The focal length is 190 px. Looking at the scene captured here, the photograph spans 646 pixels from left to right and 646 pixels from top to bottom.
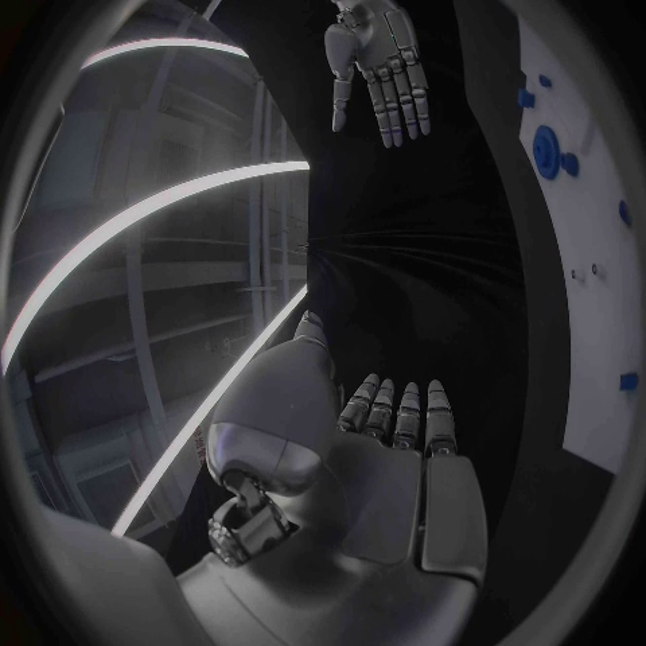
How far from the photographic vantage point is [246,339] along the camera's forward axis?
7.306 feet

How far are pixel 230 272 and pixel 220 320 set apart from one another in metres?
0.47

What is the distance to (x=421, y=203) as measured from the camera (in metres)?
0.86

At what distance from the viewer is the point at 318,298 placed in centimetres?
119.3

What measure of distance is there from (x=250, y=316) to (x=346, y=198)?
1659mm

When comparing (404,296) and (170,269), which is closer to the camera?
(404,296)

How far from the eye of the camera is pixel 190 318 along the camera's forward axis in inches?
67.39

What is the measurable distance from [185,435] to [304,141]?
2.04m

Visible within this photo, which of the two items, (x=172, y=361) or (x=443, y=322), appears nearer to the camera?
(x=443, y=322)

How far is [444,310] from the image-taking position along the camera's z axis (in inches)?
28.03

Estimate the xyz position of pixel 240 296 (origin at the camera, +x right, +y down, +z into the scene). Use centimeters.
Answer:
(-106.1, -26.3, 208.0)

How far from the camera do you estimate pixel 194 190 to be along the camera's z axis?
1015 mm

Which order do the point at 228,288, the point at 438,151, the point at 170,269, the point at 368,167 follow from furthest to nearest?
the point at 228,288
the point at 170,269
the point at 368,167
the point at 438,151

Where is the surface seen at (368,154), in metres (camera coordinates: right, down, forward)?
(0.263, -0.854, 0.940)

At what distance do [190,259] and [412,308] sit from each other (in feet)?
7.00

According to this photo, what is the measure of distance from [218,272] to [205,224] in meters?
0.49

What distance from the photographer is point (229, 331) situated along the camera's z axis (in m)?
2.07

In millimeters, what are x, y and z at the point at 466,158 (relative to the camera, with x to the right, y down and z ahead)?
(724, -685, 625)

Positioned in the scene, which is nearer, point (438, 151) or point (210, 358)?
point (438, 151)

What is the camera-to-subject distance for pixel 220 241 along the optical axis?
183.4 cm

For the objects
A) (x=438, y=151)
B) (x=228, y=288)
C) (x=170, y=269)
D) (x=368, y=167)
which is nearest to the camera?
(x=438, y=151)

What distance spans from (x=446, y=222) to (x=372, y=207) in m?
0.46

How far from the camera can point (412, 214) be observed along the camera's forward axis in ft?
3.00
